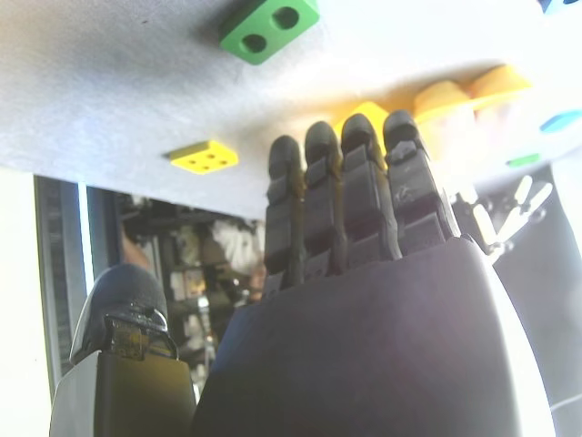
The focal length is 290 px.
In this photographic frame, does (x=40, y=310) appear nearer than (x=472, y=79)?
No

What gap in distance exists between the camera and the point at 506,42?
0.180m

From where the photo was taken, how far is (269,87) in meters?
0.187

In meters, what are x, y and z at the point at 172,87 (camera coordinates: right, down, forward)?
(-0.083, -0.081, 0.170)

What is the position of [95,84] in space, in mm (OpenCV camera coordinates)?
(-120, -77, 155)

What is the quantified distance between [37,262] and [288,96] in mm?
407

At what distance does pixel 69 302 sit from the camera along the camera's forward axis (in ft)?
1.278

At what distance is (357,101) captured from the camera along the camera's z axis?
0.721 ft

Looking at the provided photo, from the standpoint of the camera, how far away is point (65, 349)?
1.227ft

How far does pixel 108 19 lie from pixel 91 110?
0.252 ft

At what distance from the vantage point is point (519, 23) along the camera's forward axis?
16.4cm

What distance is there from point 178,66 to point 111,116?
6.8cm

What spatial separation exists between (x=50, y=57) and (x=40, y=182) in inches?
13.83

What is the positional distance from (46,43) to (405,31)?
0.591 feet

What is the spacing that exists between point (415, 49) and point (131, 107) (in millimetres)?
184

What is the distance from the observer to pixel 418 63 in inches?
7.40

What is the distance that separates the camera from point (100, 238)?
0.450 meters

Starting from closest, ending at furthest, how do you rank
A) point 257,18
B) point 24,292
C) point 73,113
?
point 257,18 < point 73,113 < point 24,292

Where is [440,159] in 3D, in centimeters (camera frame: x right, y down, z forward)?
(10.4, -4.9, 22.6)

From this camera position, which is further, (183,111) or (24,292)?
(24,292)

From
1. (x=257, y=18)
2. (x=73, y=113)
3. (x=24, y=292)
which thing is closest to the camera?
(x=257, y=18)

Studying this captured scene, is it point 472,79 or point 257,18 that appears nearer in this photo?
point 257,18

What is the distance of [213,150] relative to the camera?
241 millimetres
